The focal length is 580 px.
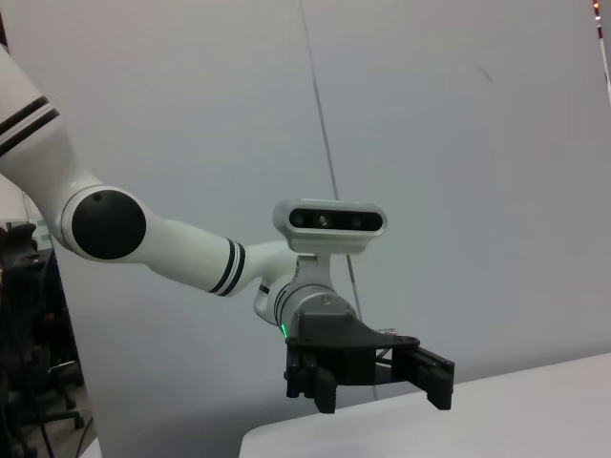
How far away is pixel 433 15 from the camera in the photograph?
823 millimetres

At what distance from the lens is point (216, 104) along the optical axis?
80.3 cm

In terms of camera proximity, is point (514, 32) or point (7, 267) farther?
point (7, 267)

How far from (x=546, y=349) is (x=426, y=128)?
0.381 m

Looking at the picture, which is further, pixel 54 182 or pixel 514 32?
pixel 514 32

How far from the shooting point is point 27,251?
3068 millimetres

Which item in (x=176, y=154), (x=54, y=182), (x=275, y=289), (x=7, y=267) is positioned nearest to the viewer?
(x=54, y=182)

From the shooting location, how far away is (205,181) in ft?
2.658

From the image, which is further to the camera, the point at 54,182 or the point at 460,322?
the point at 460,322

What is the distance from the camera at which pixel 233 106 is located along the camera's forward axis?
80.6cm

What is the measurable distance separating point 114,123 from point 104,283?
220 mm

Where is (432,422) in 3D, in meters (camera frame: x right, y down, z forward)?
(0.155, 0.246, 0.745)

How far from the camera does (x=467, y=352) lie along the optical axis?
2.851 feet

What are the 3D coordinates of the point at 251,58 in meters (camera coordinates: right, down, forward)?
(-0.084, -0.238, 0.803)

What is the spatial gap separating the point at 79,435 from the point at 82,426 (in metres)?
0.130

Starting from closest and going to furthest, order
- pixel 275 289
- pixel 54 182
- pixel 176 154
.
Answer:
1. pixel 54 182
2. pixel 275 289
3. pixel 176 154

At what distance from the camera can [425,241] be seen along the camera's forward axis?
850 mm

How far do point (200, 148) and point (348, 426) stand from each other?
432mm

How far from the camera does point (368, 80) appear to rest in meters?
0.821

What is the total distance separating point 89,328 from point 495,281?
58.7 cm

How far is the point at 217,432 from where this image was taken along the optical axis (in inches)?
32.92

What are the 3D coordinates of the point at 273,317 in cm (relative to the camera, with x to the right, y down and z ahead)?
(-3.8, 8.6, 57.4)

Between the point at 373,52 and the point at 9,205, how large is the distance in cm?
365.3
